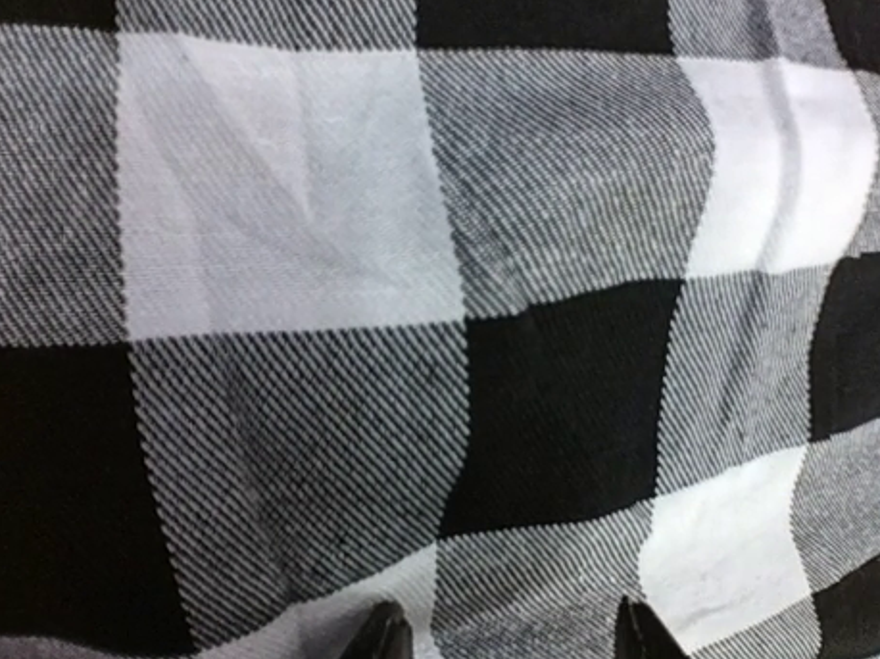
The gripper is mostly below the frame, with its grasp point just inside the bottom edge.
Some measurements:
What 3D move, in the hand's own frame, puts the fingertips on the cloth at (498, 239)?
left 2 mm, then up 57 mm, then forward 19 mm

